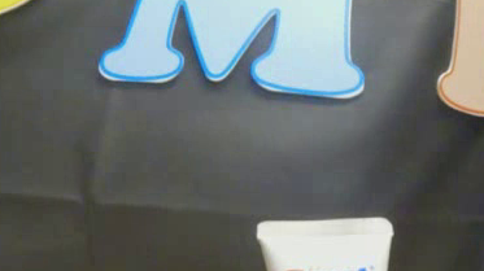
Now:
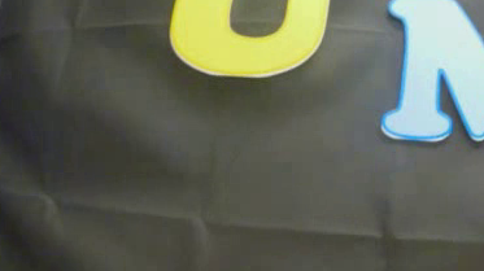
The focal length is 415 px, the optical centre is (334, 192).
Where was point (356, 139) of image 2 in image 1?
[69, 83]
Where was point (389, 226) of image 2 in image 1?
[92, 187]
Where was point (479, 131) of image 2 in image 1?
[218, 69]
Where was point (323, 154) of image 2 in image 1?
[26, 101]
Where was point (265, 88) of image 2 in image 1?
out of view
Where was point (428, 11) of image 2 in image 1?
out of view
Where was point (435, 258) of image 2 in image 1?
[151, 233]
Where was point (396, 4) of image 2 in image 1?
out of view
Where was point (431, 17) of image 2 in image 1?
out of view
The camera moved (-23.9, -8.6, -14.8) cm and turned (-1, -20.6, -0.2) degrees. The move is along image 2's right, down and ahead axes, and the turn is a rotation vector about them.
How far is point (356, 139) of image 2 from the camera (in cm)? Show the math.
Same point in image 1: (69, 83)
Lens distortion: too large to triangulate
Depth: about 75.6 cm
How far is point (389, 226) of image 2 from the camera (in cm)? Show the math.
Same point in image 1: (92, 187)
Lens distortion: too large to triangulate
Depth: about 75.6 cm
